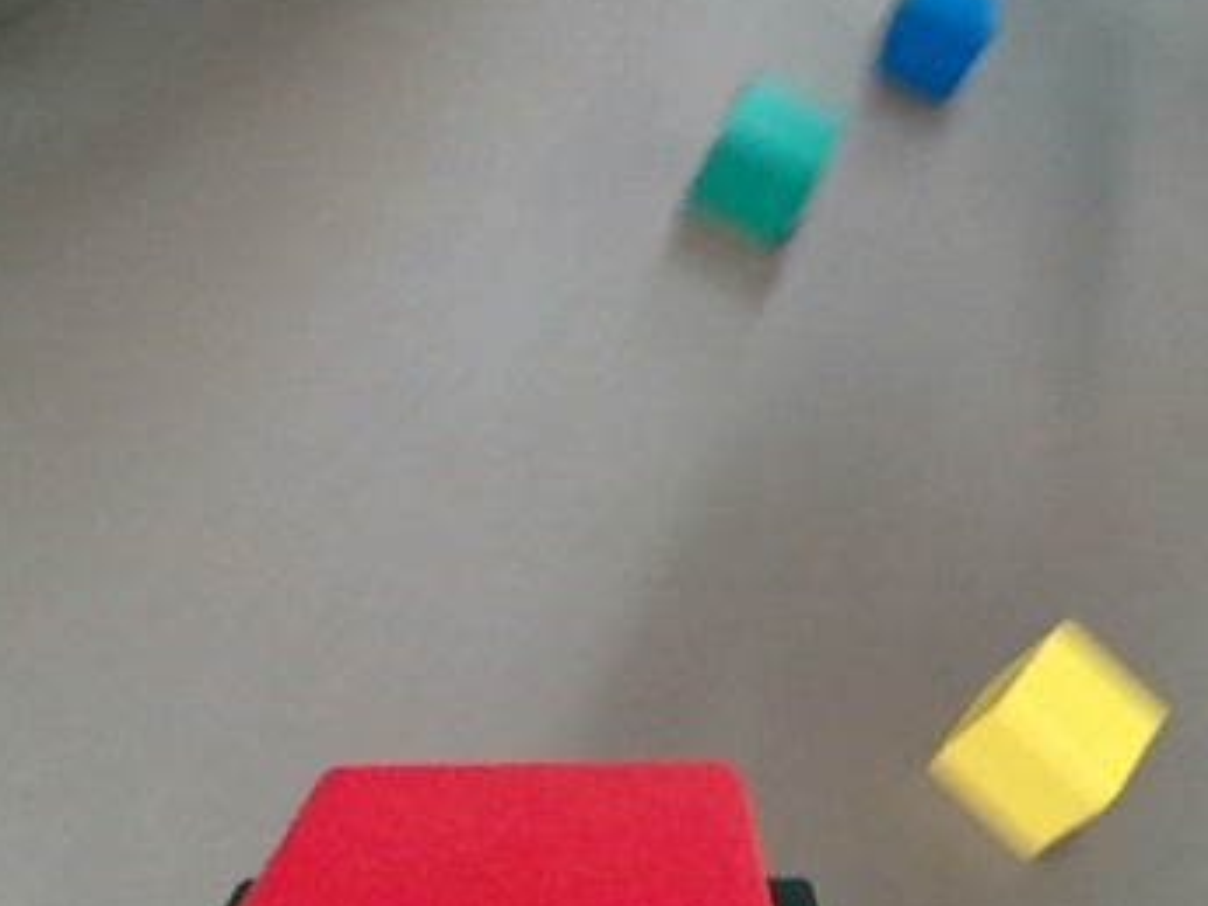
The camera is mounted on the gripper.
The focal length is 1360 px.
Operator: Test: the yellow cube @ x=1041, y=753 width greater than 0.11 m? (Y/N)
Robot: N
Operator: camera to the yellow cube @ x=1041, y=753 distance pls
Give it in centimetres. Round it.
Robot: The depth is 47 cm.
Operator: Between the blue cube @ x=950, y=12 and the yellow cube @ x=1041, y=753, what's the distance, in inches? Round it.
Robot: About 18 in.
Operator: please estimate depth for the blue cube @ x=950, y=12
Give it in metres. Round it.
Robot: Depth: 0.75 m.
